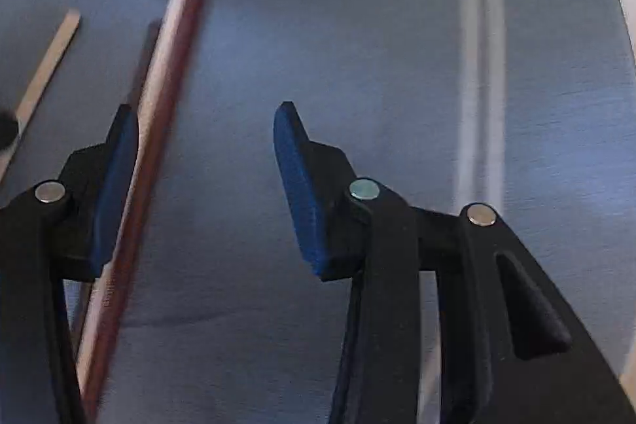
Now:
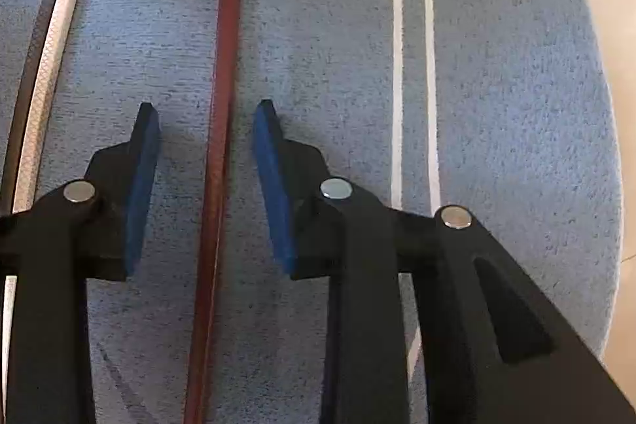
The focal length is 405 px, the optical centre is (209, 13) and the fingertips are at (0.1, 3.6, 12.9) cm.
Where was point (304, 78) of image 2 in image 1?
[387, 113]
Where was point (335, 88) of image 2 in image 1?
[412, 123]
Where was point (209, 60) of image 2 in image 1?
[303, 95]
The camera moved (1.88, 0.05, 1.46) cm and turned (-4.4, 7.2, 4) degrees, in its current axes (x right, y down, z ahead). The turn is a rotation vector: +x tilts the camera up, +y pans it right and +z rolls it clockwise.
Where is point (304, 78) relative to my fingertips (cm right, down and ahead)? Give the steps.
In image 1: (387, 113)
Lens distortion: too large to triangulate
Depth by eye ≈ 12.7 cm
Right of the camera = (x - centre x) * depth / focal length = (304 - 209) * 12.7 / 405 = 3.0 cm
Down from the camera = (y - centre y) * depth / focal length = (78 - 13) * 12.7 / 405 = 2.0 cm
Offset = (right, down, depth) - fingertips = (3.0, 2.0, 12.7) - (0.1, 3.6, 12.9) = (2.9, -1.6, -0.2) cm
Is that point where the fingertips would close? maybe
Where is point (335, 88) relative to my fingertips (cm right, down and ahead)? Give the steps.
In image 1: (412, 123)
Lens distortion: too large to triangulate
Depth by eye ≈ 12.4 cm
Right of the camera ≈ 4.0 cm
Down from the camera ≈ 2.4 cm
Offset = (right, down, depth) - fingertips = (4.0, 2.4, 12.4) - (0.1, 3.6, 12.9) = (3.9, -1.2, -0.5) cm
Is that point where the fingertips would close? maybe
